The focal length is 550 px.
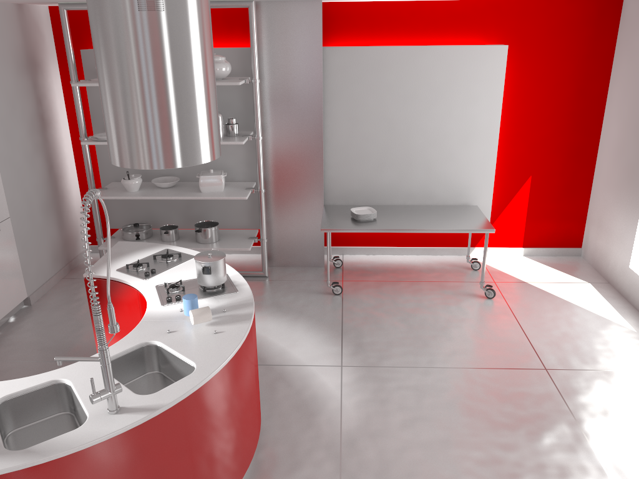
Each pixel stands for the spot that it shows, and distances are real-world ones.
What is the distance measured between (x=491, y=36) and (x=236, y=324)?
3966 millimetres

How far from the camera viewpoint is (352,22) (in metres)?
5.33

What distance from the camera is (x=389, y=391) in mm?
3835

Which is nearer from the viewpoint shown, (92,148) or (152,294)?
(152,294)

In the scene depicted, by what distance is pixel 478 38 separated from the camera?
5.33 metres

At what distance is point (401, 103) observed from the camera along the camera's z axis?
529cm

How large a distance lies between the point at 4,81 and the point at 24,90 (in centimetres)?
29

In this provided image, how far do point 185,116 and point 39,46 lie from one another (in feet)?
10.5

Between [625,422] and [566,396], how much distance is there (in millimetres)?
374

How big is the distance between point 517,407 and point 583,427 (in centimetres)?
41

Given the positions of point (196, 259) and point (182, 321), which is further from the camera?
point (196, 259)

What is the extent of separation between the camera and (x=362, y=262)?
597 cm

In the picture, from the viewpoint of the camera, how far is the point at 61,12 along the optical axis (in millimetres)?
4809

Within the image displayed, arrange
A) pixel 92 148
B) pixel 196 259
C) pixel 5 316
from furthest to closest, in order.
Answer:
pixel 92 148 → pixel 5 316 → pixel 196 259

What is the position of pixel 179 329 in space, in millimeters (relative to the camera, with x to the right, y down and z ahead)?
(-741, 477, 2925)

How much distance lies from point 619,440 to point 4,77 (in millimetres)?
5378

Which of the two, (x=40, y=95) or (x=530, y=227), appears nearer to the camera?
(x=40, y=95)

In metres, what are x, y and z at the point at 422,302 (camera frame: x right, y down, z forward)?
(0.95, 0.58, 5.09)

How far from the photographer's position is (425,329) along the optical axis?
462 cm

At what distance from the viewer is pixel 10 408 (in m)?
2.43

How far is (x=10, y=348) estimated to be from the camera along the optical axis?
4.42m

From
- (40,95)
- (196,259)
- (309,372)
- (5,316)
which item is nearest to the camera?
(196,259)

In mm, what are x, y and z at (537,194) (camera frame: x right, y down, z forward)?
(2308, -472, 5856)
